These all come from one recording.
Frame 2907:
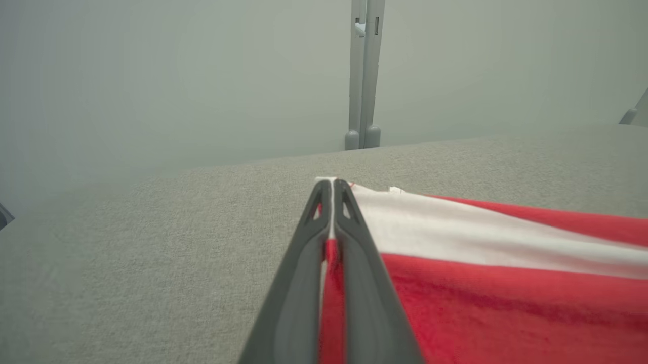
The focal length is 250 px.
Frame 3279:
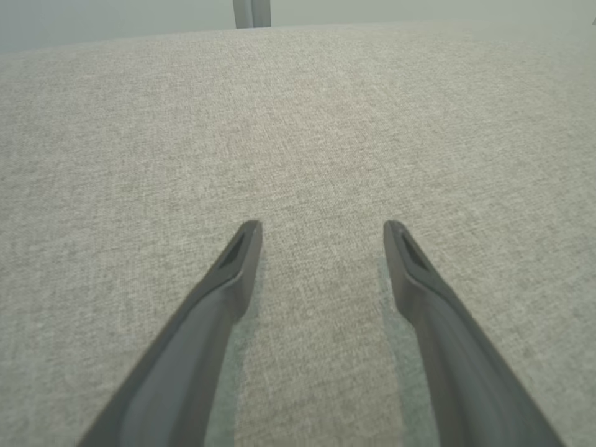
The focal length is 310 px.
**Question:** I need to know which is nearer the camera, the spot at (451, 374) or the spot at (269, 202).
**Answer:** spot at (451, 374)

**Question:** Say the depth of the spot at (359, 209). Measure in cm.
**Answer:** 12.8

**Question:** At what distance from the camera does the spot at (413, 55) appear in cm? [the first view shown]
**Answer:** 58.6

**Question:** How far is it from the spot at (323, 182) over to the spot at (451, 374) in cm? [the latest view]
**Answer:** 9.4

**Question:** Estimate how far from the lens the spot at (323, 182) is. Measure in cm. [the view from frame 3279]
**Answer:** 13.7

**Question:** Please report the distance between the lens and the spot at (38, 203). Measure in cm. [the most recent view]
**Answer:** 12.8

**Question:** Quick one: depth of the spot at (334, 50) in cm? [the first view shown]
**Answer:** 54.3

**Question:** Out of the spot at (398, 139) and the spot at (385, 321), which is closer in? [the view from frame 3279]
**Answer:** spot at (385, 321)

